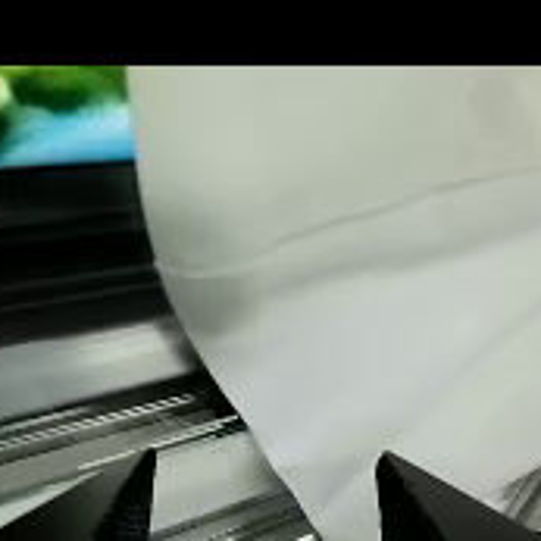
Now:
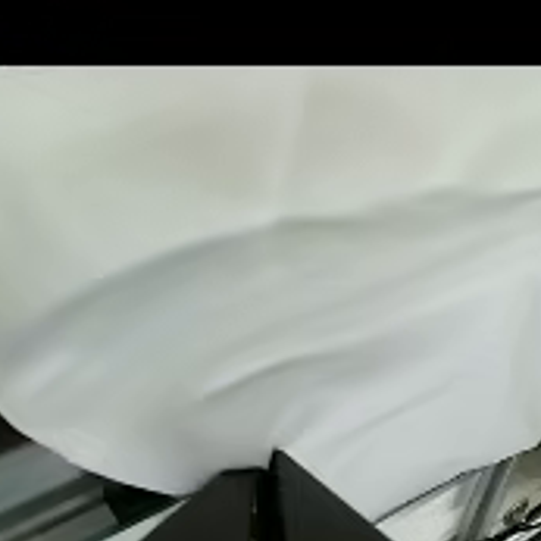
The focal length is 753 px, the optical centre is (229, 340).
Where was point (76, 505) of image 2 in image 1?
[176, 410]
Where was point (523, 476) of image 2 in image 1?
out of view
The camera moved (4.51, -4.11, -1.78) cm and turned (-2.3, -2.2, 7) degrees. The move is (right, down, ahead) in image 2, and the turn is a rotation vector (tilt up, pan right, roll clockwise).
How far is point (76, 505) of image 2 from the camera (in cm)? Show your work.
Same point in image 1: (176, 410)
Lens distortion: small
With the camera's turn undone = (176, 410) rotated by (2.3, 2.2, -7) degrees = (212, 384)
Disparity in x = 212 - 76 = 136 px
Pixels from centre = 212 - 229 = -17 px
Depth = (focal length × move right - pixels from centre × move ahead) / disparity = (753 × 4.51 - (-17) × (-1.78)) / 136 = (3396.03 - 30.26) / 136 = 3365.77 / 136 = 24.7 cm
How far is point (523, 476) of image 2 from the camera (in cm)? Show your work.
Same point in image 1: out of view, so can't triangulate
Depth ≈ 39.3 cm
